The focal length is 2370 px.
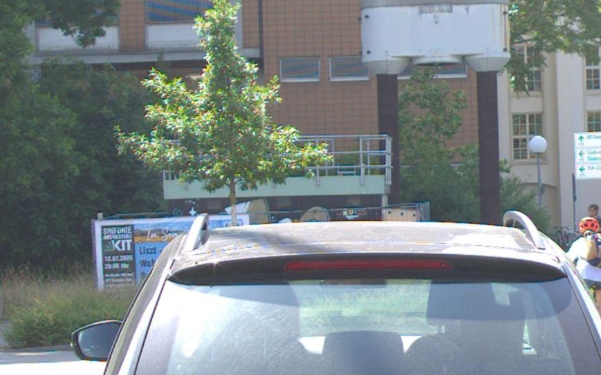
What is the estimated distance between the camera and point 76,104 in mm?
53203

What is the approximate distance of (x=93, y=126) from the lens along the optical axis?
196 ft

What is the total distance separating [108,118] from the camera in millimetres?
59737

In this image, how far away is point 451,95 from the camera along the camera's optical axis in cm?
6526

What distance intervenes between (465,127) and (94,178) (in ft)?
38.8

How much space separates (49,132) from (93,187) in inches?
229

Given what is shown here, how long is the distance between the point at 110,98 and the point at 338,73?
57.9 ft

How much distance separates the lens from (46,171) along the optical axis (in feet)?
171

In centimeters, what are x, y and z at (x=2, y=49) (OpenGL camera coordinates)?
(-647, 299, -5191)

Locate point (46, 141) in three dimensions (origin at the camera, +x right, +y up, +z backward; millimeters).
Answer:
(-5549, 1003, -52209)

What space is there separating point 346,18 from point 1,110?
973 inches

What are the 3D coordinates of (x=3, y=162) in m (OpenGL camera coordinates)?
(-6.49, 0.53, -52.23)

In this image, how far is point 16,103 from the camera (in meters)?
54.0

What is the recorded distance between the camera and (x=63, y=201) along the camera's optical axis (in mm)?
58098

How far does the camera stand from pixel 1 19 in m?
52.1

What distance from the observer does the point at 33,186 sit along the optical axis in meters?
58.9
